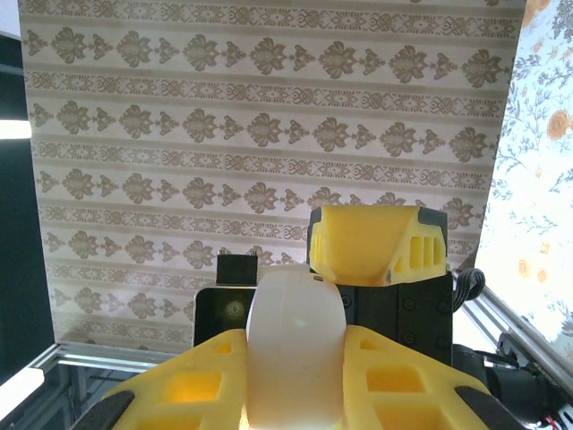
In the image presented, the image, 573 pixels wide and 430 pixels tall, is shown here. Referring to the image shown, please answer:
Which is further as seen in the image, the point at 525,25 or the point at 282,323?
the point at 525,25

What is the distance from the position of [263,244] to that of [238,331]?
2.245 feet

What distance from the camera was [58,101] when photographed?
0.738 m

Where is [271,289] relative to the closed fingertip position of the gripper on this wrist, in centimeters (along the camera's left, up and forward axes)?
(0.6, 1.5, 0.2)

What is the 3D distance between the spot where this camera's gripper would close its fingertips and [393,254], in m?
0.040

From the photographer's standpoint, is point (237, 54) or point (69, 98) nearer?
point (237, 54)

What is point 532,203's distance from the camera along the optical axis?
1.637 ft

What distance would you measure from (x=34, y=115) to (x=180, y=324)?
56.8 centimetres

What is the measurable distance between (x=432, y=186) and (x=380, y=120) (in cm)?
17.3

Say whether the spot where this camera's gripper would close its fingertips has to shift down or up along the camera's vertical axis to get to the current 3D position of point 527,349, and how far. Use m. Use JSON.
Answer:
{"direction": "down", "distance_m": 0.150}

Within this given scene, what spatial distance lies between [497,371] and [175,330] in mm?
674

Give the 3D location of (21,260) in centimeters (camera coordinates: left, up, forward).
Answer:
(165.9, -28.1, 213.8)

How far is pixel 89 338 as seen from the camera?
0.868 m

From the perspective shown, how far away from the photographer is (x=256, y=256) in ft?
0.640

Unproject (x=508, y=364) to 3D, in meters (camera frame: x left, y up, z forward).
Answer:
(-0.313, -0.214, 0.494)

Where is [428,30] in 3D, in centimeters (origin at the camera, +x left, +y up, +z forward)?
(-26.2, 34.7, 65.0)

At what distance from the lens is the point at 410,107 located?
68.4 cm

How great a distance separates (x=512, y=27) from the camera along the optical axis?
0.636 metres

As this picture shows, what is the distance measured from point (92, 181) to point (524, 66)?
855mm

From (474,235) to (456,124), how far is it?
23.3cm

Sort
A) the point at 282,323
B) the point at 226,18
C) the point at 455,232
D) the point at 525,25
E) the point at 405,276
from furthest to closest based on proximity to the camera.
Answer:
1. the point at 455,232
2. the point at 226,18
3. the point at 525,25
4. the point at 405,276
5. the point at 282,323

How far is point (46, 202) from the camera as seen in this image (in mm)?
795

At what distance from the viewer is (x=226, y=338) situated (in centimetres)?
8.5

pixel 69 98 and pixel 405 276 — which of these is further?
pixel 69 98

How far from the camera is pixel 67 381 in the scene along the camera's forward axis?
3.149 meters

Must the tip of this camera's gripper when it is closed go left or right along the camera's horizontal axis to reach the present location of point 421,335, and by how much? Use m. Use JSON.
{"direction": "right", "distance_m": 0.060}

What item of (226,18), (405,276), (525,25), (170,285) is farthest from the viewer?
(170,285)
